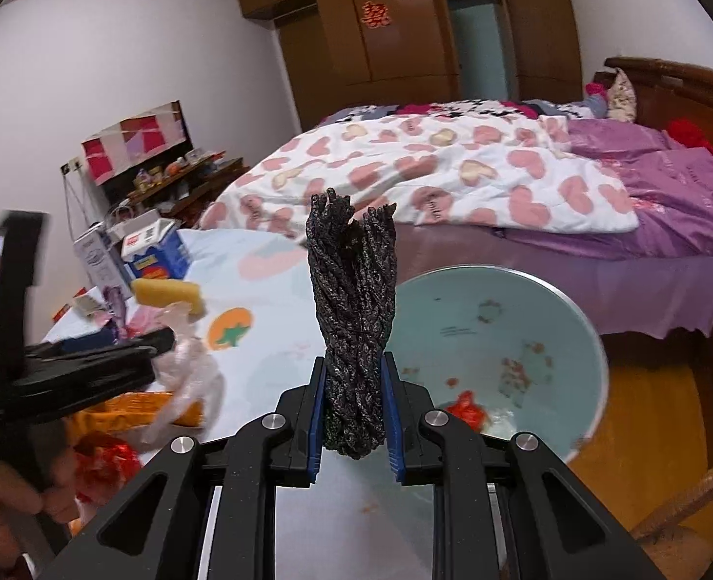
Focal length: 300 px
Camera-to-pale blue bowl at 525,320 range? ~0.291 m
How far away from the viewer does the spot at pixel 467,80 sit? ~2.982 m
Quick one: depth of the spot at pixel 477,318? ~0.330 m
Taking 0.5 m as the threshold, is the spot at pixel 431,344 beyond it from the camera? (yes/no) no
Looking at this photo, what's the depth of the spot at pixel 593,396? ~0.164 m
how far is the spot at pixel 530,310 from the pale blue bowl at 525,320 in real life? ~0.016 m
